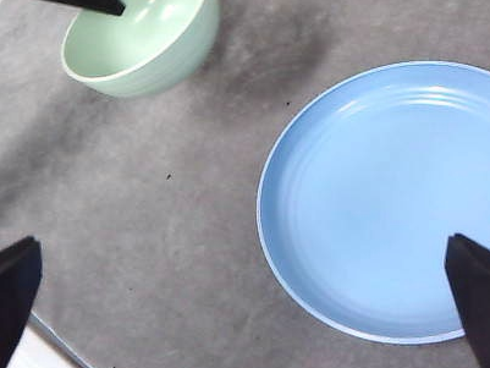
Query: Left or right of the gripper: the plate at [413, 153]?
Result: right
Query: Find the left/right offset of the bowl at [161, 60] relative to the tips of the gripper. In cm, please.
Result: 6cm left
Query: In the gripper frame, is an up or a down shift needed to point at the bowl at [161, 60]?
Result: down
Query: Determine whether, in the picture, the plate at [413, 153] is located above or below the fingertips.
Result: above
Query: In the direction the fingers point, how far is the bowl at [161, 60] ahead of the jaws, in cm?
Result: 29cm
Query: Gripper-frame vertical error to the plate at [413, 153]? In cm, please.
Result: 9cm down
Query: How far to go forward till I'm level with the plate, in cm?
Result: 25cm
